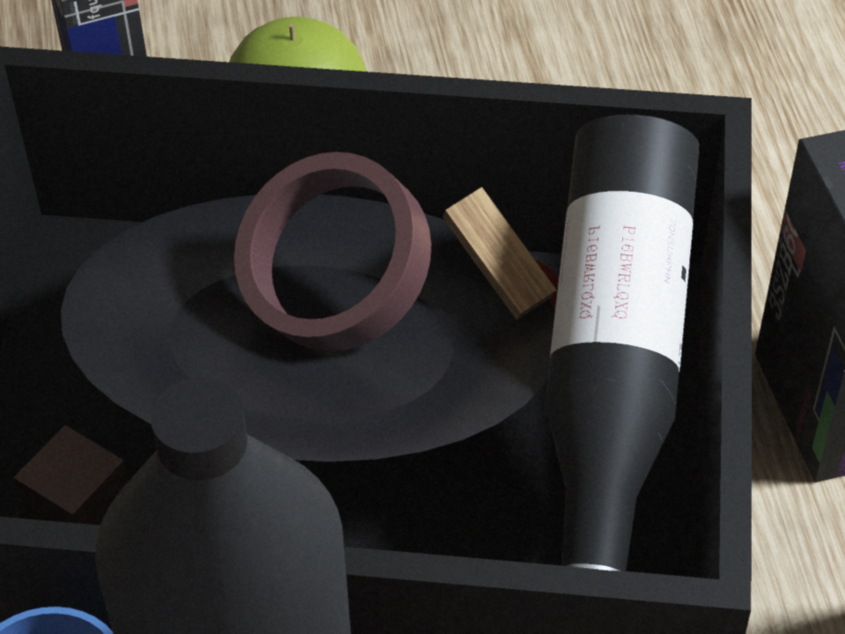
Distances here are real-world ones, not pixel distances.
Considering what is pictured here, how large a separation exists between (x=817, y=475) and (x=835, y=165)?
0.171m

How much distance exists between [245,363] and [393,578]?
158 mm

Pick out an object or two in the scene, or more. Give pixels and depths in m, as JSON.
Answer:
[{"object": "plate", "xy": [290, 390], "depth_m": 0.894}, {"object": "block", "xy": [70, 480], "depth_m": 0.928}]

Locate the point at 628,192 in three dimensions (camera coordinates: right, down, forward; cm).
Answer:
(9.6, -5.8, 88.8)

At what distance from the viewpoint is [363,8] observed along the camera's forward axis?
119.9 cm

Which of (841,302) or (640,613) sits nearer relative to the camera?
(640,613)

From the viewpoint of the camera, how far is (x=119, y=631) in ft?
2.219

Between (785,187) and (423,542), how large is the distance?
1.042ft

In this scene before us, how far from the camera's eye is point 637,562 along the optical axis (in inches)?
37.02

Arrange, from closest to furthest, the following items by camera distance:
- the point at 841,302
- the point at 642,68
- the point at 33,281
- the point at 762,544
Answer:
the point at 841,302
the point at 762,544
the point at 33,281
the point at 642,68

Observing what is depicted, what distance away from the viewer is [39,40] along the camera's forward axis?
1184 millimetres

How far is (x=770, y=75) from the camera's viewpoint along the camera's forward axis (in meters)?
1.158

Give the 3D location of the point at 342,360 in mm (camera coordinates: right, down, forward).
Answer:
(-38, 21, 919)

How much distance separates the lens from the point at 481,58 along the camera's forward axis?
1.169m

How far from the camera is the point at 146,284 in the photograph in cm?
95.1

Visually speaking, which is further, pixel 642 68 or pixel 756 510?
pixel 642 68

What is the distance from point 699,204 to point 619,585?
29.1 cm

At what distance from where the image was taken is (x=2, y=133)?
1003mm
